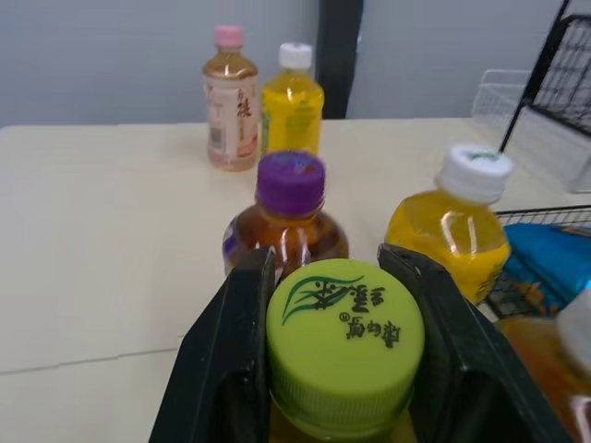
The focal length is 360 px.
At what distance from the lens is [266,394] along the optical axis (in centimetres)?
6.3

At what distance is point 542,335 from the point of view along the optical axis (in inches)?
4.68

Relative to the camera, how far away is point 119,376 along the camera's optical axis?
23.3cm

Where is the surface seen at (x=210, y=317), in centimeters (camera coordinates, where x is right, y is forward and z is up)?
(-1.6, 6.7, -1.8)

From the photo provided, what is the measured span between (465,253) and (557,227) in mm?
151

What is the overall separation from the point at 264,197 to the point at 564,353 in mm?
113

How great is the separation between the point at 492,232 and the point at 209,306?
151mm

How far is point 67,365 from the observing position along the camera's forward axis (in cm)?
23.6

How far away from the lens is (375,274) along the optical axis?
0.080 m

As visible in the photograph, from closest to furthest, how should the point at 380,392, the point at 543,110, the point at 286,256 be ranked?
1. the point at 380,392
2. the point at 286,256
3. the point at 543,110

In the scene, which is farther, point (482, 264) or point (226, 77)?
point (226, 77)

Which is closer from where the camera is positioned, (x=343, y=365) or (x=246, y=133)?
(x=343, y=365)

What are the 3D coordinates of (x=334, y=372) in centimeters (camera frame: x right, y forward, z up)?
(0.7, 6.2, -2.6)

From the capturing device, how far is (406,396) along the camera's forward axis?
0.067m

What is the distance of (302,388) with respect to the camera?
0.063 m

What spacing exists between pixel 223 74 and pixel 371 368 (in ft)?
1.215

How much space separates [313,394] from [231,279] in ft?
0.093

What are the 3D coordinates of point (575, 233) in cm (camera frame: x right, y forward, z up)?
(19.9, 25.5, -0.8)

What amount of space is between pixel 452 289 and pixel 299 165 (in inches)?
3.50

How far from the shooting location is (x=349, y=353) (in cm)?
6.5

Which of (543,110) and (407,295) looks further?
(543,110)

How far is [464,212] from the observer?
172 mm

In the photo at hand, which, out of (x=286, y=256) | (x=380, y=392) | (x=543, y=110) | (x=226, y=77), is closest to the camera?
(x=380, y=392)
